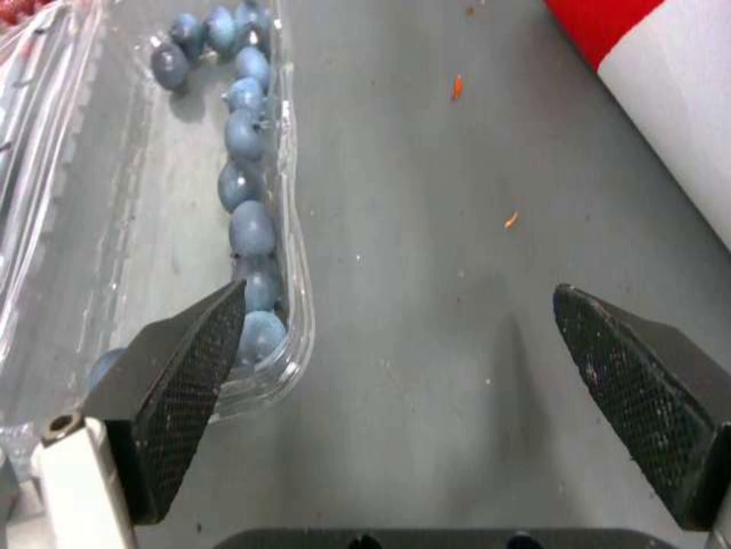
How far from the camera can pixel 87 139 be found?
20.8cm

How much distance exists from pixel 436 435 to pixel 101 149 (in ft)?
0.69

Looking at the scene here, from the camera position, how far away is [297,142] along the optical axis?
0.646 feet

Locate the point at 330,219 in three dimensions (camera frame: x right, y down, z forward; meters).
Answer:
(-0.017, -0.020, 0.173)

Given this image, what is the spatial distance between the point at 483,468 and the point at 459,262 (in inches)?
2.50

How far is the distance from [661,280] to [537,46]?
5.09 inches

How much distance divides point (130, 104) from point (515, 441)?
0.806ft

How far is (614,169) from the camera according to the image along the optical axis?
0.18m

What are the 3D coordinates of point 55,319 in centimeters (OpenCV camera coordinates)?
(-13.5, 1.4, 15.9)

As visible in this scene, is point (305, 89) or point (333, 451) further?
point (305, 89)

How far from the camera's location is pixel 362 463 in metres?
0.13

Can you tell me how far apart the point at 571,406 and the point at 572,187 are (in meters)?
0.08

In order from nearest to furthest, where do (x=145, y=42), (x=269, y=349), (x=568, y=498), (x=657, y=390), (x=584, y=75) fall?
(x=657, y=390) → (x=568, y=498) → (x=269, y=349) → (x=584, y=75) → (x=145, y=42)

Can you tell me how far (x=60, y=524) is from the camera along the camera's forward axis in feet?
0.19

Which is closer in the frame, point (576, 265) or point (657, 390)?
point (657, 390)

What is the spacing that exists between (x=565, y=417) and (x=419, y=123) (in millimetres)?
127

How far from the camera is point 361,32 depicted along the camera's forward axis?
239mm

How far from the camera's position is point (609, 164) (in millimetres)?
178

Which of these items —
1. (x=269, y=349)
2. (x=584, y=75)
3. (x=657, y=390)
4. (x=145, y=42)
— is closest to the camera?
(x=657, y=390)

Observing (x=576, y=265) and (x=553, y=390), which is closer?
(x=553, y=390)

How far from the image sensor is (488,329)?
0.475ft

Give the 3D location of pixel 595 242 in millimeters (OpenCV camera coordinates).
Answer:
(99, -11, 159)

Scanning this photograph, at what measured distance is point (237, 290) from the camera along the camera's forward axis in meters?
0.12
